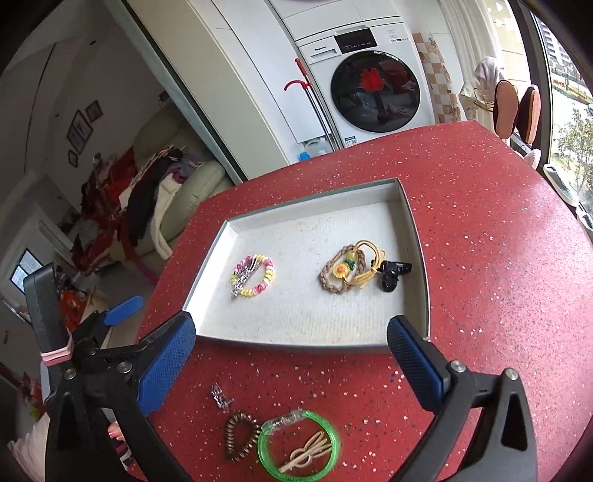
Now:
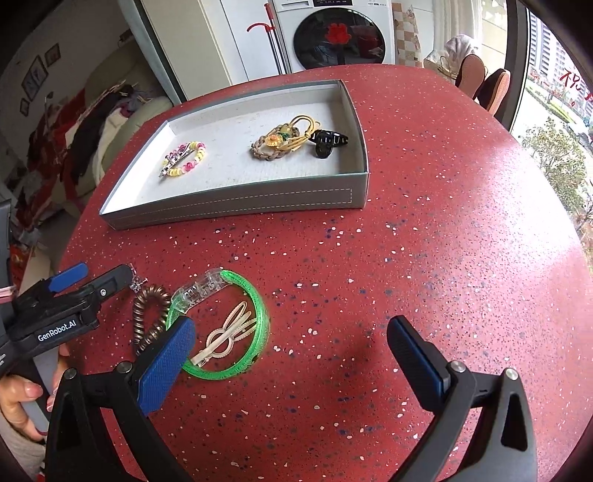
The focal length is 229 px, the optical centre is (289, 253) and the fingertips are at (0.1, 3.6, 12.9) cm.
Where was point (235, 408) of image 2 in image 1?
out of view
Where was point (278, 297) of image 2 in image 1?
[348, 429]
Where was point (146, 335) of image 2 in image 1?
[239, 449]
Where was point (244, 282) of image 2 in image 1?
[321, 419]
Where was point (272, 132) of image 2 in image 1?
[338, 257]
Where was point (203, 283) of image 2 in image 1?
[287, 416]
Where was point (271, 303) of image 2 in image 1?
[343, 433]
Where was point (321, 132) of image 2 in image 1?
[386, 263]
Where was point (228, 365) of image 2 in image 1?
[308, 473]
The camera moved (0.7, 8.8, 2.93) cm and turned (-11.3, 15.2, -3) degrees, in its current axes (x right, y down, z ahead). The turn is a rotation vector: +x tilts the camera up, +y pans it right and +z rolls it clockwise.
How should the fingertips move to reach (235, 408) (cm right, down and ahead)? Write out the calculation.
Match in image 1: out of view, so can't triangulate
Estimated depth ≈ 11.6 cm
Right of the camera ≈ -3.4 cm
Down from the camera ≈ 9.7 cm
Offset = (right, down, depth) - fingertips = (-3.4, 9.7, 11.6) - (0.1, 3.6, 12.9) = (-3.5, 6.1, -1.3) cm
Between the fingers? no
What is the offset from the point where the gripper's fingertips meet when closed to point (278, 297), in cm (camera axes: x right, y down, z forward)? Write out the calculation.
Match in image 1: (348, 429)
Lens distortion: too large to triangulate
Estimated depth ≈ 14.8 cm
Right of the camera = (x - centre x) × depth / focal length = (278 - 289) × 14.8 / 229 = -0.7 cm
Down from the camera = (y - centre y) × depth / focal length = (297 - 253) × 14.8 / 229 = 2.8 cm
Offset = (right, down, depth) - fingertips = (-0.7, 2.8, 14.8) - (0.1, 3.6, 12.9) = (-0.8, -0.8, 1.9) cm
Between the fingers? no
